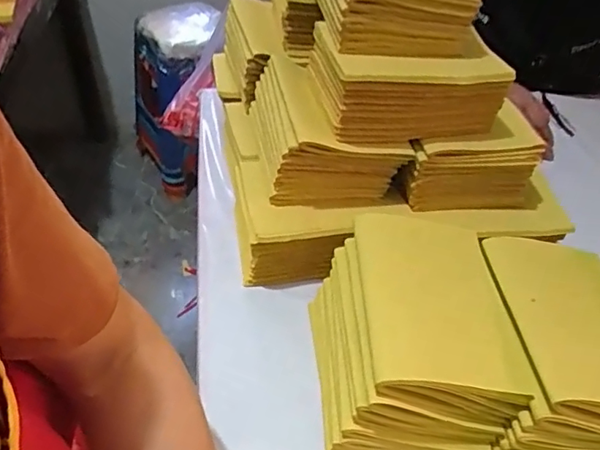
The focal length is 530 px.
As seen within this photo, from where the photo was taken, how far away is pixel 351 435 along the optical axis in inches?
14.76

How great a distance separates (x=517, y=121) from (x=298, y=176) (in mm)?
240

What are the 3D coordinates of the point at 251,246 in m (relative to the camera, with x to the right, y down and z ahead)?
(-0.046, 0.021, 0.503)

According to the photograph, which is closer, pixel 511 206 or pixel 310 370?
pixel 310 370

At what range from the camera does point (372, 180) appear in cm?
52.8

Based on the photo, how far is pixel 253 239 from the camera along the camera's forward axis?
49.7 cm

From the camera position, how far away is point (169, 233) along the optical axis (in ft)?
6.30

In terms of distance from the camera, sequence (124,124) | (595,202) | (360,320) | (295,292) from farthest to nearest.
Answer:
(124,124) → (595,202) → (295,292) → (360,320)

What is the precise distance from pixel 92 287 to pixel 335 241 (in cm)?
27.7

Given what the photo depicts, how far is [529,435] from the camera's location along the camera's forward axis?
371 mm

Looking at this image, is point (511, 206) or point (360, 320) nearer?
point (360, 320)

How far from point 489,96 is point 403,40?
0.311 ft

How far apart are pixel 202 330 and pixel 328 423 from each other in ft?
0.57

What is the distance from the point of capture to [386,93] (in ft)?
1.53

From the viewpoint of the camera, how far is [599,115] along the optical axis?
85.2cm

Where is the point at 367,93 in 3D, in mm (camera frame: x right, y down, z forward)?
(58, -113, 462)

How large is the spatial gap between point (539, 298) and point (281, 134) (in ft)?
0.88

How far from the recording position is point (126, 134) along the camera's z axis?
218.9 cm

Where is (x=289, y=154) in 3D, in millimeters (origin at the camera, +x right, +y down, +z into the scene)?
(-10, -63, 487)

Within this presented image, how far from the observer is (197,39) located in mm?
1735

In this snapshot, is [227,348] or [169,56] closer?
[227,348]

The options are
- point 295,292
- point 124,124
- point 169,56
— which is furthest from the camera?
point 124,124

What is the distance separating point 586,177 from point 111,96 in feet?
5.86
